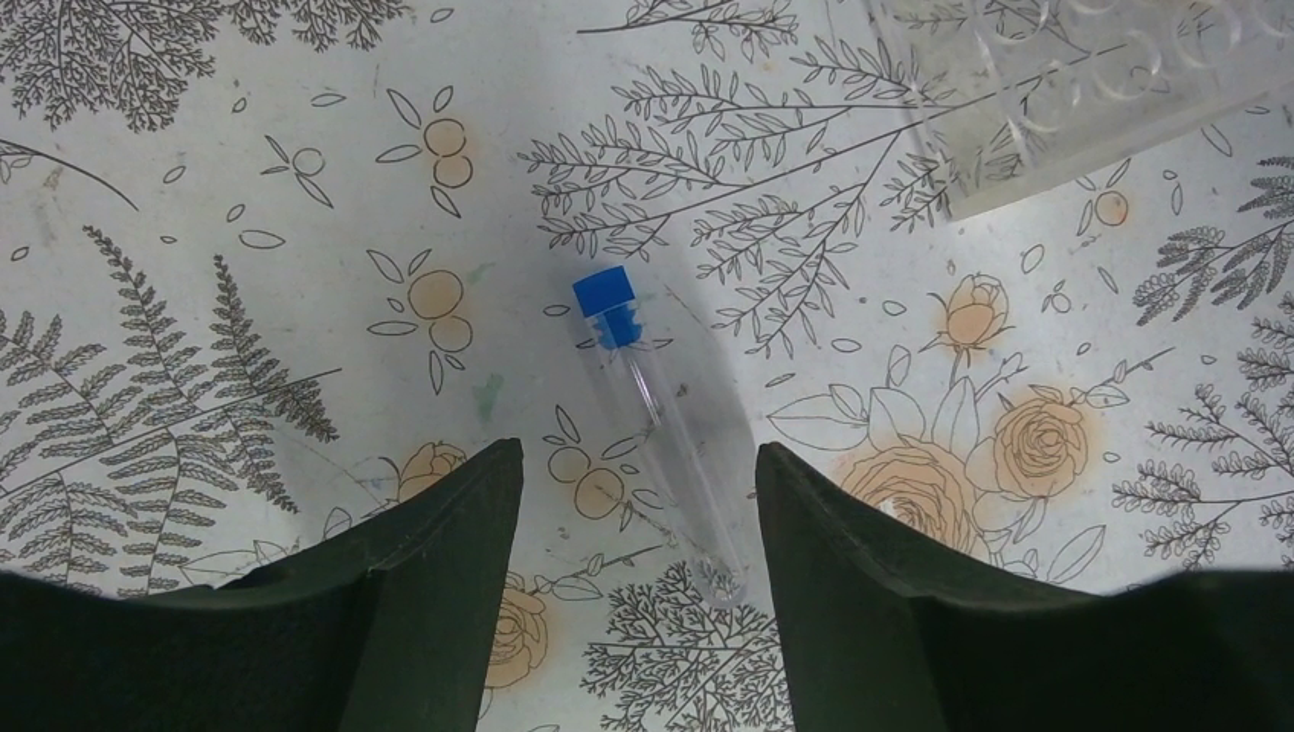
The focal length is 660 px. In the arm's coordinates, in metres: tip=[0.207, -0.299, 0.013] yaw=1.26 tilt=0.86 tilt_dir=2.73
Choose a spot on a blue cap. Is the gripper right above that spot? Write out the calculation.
Blue cap: pixel (606, 293)
Spot straight below the gripper: (636, 449)
Offset right in the image ≈ -0.008 m
Offset up in the image ≈ 0.036 m
Image right, in the arm's axes = (cos(yaw), sin(yaw)) = (cos(1.26), sin(1.26)) = (0.306, 0.952)
Image up, in the arm's axes = (-sin(yaw), cos(yaw)) = (-0.952, 0.306)
Move = offset right × image right + offset up × image up = -0.008 × (0.306, 0.952) + 0.036 × (-0.952, 0.306) = (-0.037, 0.003) m
Goal = tip + move = (0.207, -0.299) + (-0.037, 0.003) = (0.170, -0.296) m
Distance to move = √((-0.037)² + 0.003²) = 0.037 m
Lined up (within 0.02 m)? 0.037 ≥ 0.02, so no
